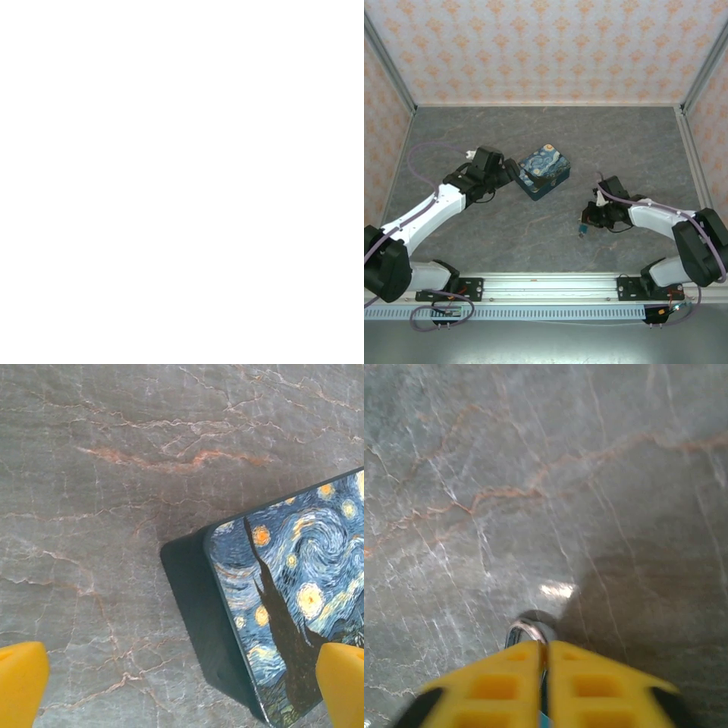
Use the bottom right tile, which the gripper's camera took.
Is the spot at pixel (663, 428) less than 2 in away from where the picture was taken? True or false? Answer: False
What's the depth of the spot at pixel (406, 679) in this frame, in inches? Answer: Approx. 6.6 in
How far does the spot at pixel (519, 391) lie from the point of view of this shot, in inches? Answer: Approx. 3.2 in
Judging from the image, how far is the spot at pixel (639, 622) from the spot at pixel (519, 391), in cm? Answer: Approx. 7.1 cm
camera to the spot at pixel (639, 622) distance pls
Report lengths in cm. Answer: Approx. 8.1 cm
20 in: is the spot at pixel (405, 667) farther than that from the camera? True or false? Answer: False
